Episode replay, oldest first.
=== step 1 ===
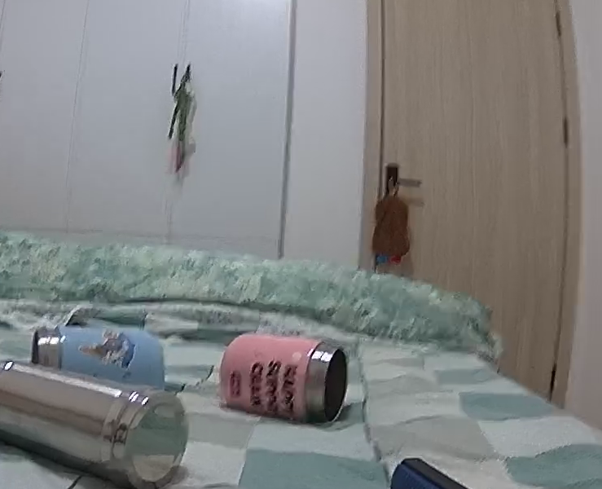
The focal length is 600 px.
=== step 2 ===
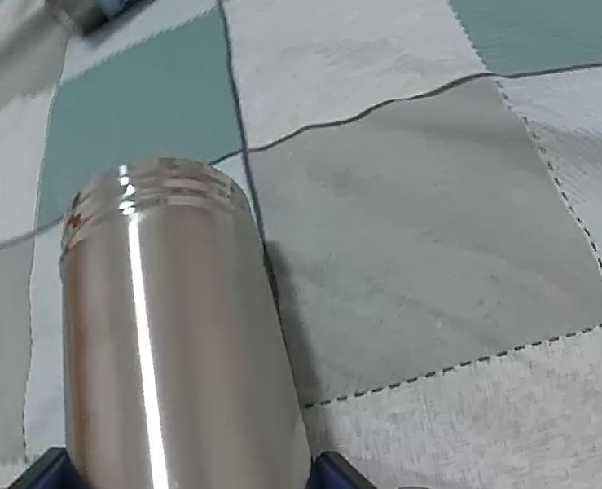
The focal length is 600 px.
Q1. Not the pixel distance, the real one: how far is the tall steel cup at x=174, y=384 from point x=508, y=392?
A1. 0.09 m

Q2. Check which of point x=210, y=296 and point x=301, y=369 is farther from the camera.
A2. point x=301, y=369

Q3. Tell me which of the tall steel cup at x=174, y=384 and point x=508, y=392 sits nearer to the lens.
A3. the tall steel cup at x=174, y=384

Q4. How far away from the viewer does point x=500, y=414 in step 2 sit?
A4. 0.15 m

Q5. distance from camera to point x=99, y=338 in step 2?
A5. 0.12 m

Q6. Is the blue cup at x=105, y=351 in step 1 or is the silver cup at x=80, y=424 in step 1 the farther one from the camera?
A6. the blue cup

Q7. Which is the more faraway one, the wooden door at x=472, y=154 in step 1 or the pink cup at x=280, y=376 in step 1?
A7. the wooden door

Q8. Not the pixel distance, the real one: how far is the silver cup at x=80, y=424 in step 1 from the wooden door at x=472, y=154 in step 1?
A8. 2.26 m

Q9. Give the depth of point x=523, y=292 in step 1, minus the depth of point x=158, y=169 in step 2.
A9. 2.21 m

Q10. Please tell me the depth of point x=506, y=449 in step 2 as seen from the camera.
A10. 0.14 m

